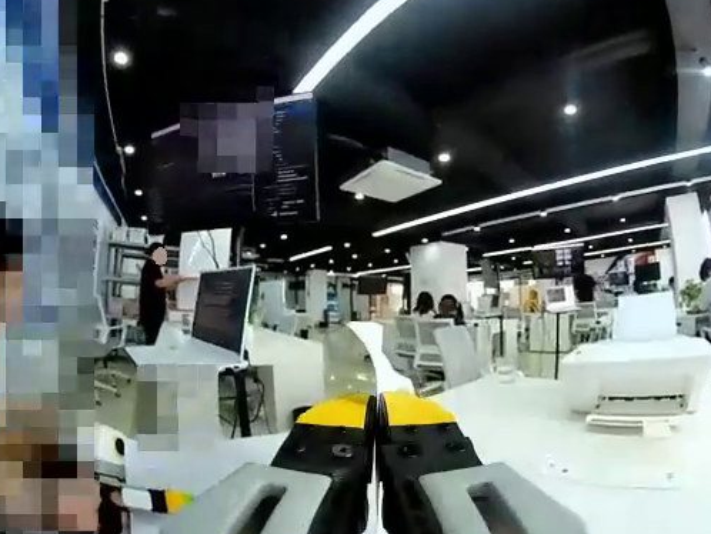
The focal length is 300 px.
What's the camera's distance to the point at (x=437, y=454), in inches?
2.5
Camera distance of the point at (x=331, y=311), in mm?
4948
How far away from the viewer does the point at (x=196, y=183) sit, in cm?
77.8
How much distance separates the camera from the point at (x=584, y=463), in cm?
31.4
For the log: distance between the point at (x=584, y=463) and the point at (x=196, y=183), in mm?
1136
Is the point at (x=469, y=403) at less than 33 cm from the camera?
No
